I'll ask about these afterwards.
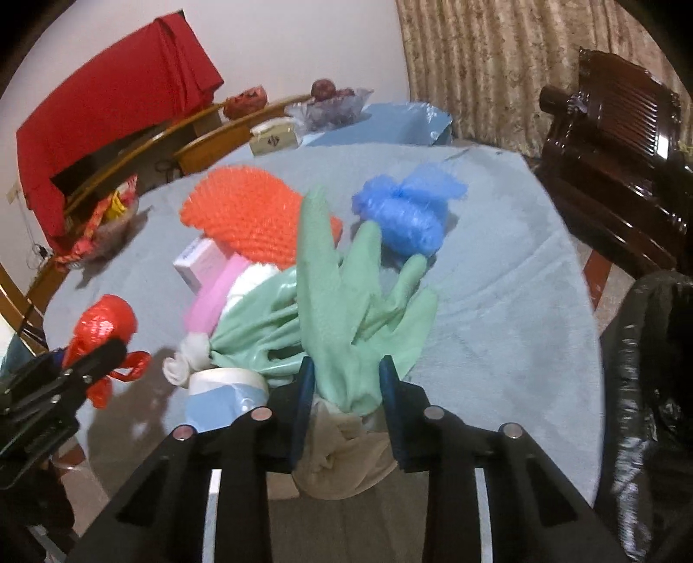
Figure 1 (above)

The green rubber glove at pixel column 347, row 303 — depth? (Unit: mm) 138 millimeters
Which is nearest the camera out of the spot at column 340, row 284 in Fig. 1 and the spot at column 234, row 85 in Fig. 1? the spot at column 340, row 284 in Fig. 1
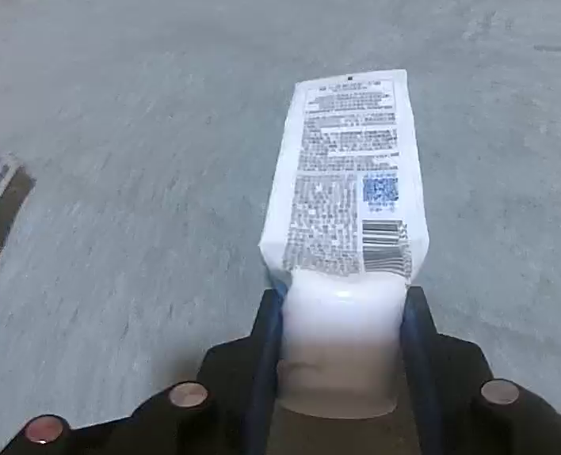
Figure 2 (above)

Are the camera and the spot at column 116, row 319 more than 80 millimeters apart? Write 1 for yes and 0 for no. 1
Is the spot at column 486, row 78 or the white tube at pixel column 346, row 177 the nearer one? the white tube at pixel column 346, row 177
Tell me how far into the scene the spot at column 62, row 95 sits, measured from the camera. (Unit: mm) 252 millimeters
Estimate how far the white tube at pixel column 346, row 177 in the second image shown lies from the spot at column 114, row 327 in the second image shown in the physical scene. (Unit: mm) 94 millimeters
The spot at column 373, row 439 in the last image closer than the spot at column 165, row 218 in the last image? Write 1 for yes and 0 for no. 1
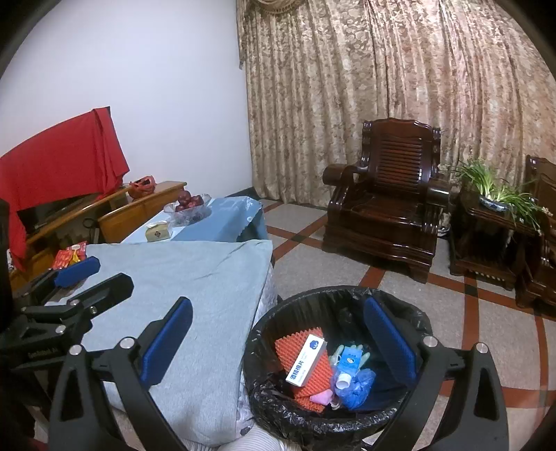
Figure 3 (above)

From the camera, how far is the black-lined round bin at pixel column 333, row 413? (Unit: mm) 307 millimeters
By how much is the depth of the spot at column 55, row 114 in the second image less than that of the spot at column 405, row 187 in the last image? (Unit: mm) 1221 millimeters
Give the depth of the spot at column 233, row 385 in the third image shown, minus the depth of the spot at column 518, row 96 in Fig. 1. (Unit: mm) -887 millimeters
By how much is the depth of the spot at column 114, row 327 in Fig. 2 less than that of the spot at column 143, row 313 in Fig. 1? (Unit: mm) 100 millimeters
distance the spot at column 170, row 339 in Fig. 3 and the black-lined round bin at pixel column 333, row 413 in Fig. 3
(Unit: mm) 409 millimeters
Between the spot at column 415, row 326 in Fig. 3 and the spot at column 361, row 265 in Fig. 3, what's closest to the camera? the spot at column 415, row 326 in Fig. 3
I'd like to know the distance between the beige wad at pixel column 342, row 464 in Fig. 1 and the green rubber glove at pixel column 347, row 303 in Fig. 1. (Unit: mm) 79 millimeters
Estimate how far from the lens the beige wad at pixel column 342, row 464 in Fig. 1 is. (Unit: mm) 93 millimeters
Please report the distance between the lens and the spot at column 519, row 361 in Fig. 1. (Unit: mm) 135 millimeters
